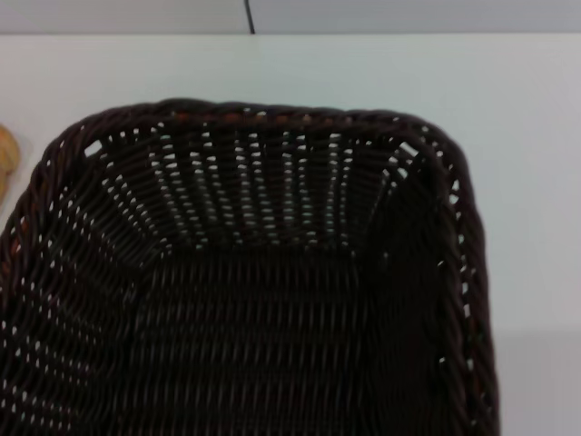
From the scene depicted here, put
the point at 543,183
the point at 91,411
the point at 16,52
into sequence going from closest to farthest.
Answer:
the point at 91,411, the point at 543,183, the point at 16,52

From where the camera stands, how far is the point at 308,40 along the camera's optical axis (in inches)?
18.25

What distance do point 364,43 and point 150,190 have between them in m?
0.239

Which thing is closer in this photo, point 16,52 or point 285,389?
point 285,389

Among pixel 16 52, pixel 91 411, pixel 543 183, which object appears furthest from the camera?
pixel 16 52

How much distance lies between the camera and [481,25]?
439mm

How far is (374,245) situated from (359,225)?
1.5cm

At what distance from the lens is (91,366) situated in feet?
0.988

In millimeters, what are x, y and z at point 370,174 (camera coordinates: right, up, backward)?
(40, 24, -293)

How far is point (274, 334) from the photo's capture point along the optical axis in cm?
31.8

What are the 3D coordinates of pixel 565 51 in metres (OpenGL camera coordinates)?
(0.210, 0.131, -0.434)

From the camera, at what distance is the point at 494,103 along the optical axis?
417 millimetres

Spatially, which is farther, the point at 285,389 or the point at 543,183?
the point at 543,183

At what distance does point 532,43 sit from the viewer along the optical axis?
44.2cm

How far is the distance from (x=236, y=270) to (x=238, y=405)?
0.274ft

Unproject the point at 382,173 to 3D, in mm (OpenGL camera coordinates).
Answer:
(45, 24, -290)

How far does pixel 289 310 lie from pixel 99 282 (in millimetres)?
109

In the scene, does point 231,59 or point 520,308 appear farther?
point 231,59

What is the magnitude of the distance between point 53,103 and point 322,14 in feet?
0.752

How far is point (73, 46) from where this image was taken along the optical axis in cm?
48.5

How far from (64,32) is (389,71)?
287 millimetres

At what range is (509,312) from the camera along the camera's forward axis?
331 millimetres

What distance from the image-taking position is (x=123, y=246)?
1.070 feet
